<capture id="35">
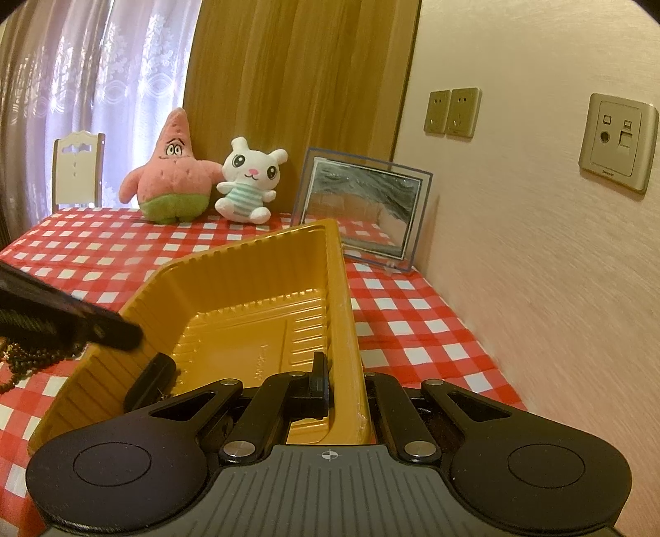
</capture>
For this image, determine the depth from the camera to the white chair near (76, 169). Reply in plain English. Around 110.7 cm.
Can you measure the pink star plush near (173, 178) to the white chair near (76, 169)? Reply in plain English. Roughly 123.1 cm.
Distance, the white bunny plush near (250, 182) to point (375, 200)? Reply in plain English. Roughly 25.6 cm.
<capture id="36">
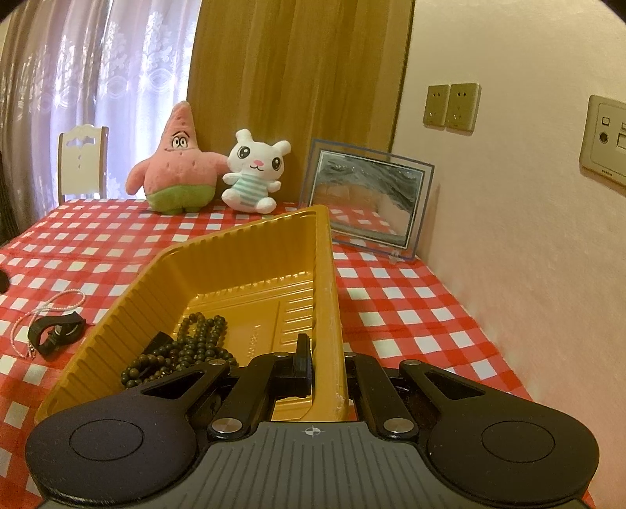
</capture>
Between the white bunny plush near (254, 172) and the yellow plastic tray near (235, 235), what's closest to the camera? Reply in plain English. It's the yellow plastic tray.
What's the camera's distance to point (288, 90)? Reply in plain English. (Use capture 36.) About 57.0 cm.
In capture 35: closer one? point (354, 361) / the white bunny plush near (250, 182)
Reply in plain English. Point (354, 361) is nearer the lens.
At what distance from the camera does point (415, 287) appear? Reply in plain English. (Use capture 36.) Depth: 42.8 cm.
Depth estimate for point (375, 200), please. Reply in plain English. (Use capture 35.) The depth is 49.6 cm.
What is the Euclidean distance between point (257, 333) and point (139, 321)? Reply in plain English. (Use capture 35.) My estimate is 10.6 cm.
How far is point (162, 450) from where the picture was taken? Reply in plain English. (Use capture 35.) Roughly 4.9 cm from the viewpoint.
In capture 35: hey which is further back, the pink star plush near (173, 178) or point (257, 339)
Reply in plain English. Looks like the pink star plush near (173, 178).
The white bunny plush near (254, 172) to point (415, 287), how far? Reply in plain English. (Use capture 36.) Around 38.2 cm.
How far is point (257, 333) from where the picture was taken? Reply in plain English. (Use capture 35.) Looks like 25.8 cm.
